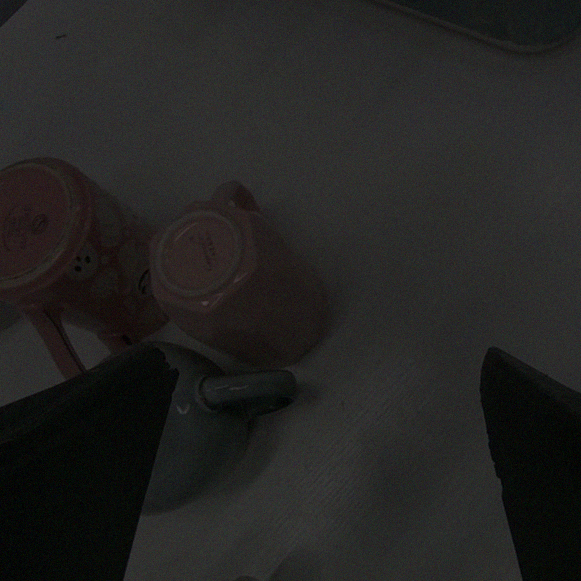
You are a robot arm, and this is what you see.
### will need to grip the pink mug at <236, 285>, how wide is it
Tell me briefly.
Somewhere near 0.070 m.

